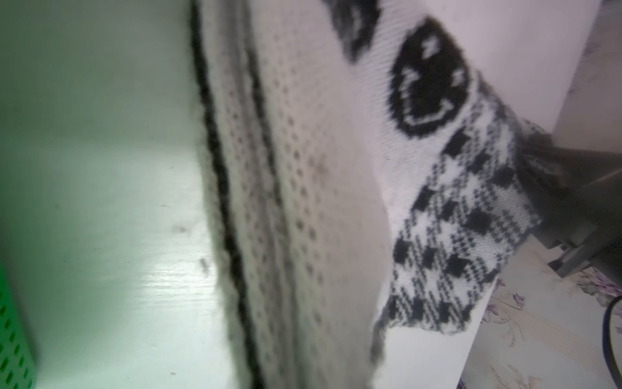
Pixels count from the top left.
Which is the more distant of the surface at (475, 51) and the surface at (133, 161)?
the surface at (475, 51)
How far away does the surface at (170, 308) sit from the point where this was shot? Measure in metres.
0.154 metres
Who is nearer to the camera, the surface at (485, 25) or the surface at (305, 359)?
the surface at (305, 359)
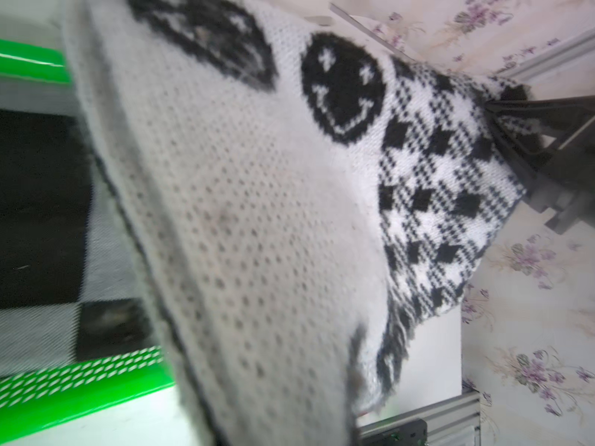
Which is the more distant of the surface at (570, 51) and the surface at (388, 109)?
the surface at (570, 51)
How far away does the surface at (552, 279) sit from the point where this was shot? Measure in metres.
0.542 metres
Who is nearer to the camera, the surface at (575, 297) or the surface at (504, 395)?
the surface at (575, 297)
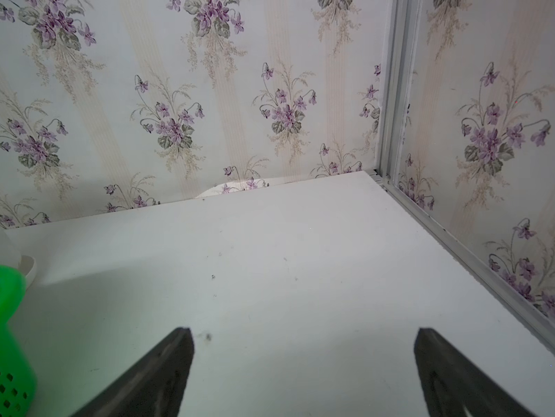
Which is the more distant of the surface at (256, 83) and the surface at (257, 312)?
the surface at (256, 83)
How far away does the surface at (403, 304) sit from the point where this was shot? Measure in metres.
0.230 metres
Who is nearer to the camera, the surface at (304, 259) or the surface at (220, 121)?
the surface at (304, 259)
